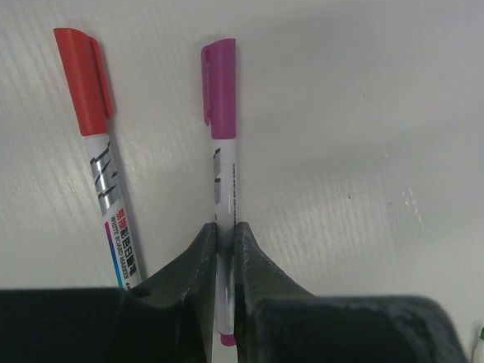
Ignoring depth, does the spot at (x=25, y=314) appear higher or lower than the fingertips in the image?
lower
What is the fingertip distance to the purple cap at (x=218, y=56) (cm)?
approx. 7.5 cm
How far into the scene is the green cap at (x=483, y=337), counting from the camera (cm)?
approx. 18.2 cm
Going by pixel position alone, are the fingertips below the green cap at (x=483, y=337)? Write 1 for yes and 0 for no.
0
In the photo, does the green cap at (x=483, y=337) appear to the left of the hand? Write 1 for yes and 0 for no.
0
